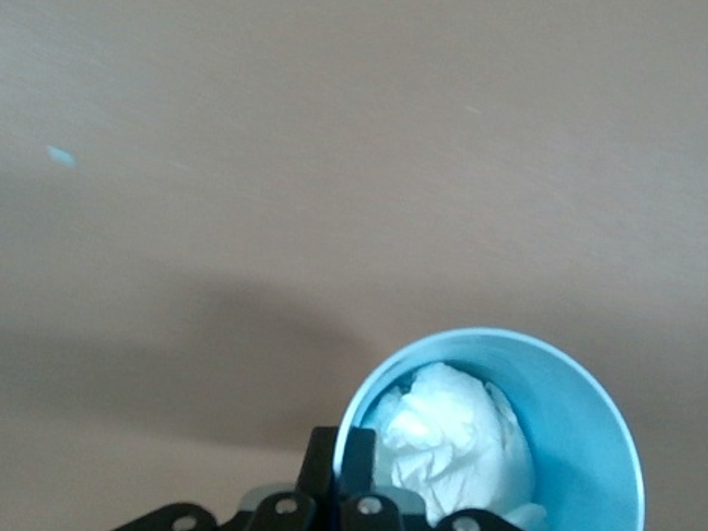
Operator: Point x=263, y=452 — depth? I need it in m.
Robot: 0.273 m
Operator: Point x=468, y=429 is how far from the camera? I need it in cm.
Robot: 18.7 cm
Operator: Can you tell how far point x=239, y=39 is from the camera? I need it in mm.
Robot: 253 mm
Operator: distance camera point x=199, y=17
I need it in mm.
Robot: 250 mm
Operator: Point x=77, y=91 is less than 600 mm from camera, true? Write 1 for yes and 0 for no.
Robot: 1
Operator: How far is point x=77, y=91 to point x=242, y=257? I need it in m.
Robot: 0.098 m
